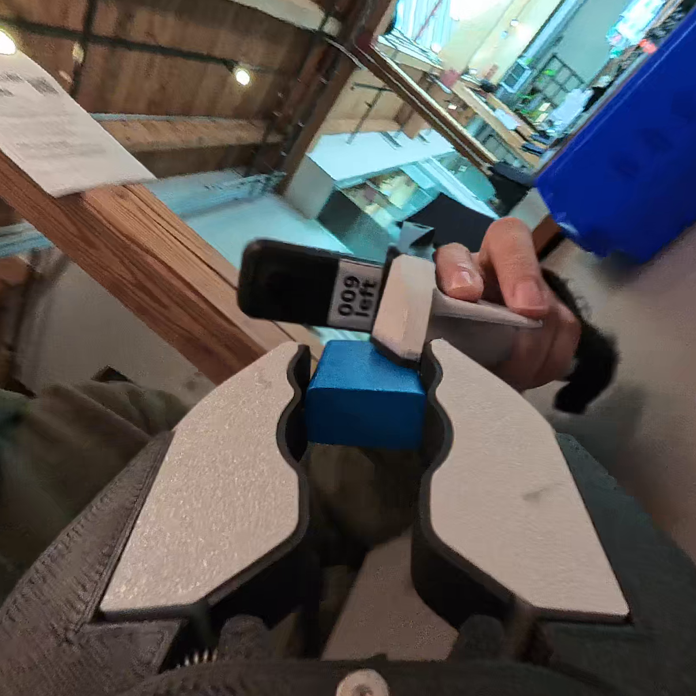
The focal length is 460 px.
Which object lies further away from the lens, the blue block at (364, 412) or the paper sheet at (20, 116)?
Answer:
paper sheet
Which object lies further away from the lens, point (435, 302) or point (438, 252)?
Answer:
point (438, 252)
Which object lies further away from the lens, point (128, 74) or point (689, 252)?
Answer:
point (128, 74)
Which object lies further away from the lens, point (669, 449) or point (98, 325)?
Answer:
point (98, 325)
